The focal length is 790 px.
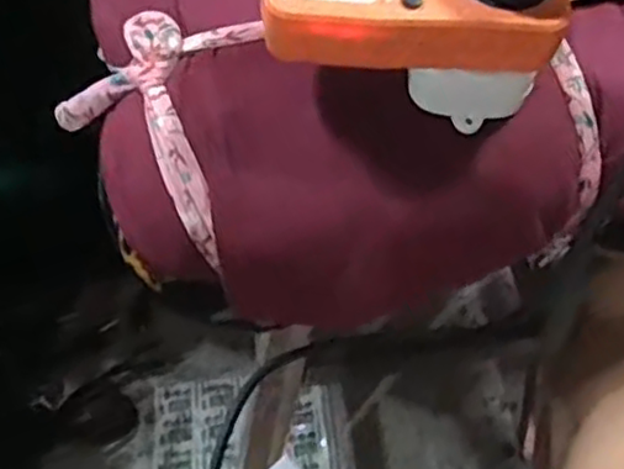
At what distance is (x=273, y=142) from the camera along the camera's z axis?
0.345m

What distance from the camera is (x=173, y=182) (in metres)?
0.346

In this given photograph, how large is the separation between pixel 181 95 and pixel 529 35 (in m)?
0.155

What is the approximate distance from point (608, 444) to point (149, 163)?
27.9cm

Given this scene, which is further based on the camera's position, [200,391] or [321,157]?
[200,391]

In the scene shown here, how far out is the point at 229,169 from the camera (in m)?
0.341

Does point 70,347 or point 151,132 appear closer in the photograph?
point 151,132

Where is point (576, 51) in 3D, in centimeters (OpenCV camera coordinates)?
(13.8, -9.6, 39.6)

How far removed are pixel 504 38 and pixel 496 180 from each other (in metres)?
0.080

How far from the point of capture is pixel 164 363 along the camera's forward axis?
89.1 cm

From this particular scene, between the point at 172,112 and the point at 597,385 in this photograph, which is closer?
the point at 172,112

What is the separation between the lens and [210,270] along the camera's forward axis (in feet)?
1.170

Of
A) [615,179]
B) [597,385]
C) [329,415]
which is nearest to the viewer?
[615,179]

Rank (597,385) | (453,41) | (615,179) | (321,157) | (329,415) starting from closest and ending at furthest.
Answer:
(453,41), (321,157), (615,179), (597,385), (329,415)

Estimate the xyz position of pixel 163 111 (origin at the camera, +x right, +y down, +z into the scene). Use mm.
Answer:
(-65, -55, 356)

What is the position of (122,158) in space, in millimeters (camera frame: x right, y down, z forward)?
(-83, -34, 357)

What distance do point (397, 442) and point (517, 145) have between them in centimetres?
52.6

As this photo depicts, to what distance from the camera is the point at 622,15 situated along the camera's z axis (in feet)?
1.329

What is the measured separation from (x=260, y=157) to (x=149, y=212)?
0.054m

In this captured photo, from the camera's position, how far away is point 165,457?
0.827 metres

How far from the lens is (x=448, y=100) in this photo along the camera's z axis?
36.6 centimetres

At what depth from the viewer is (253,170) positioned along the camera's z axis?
1.121 ft

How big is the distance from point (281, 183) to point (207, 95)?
0.170ft
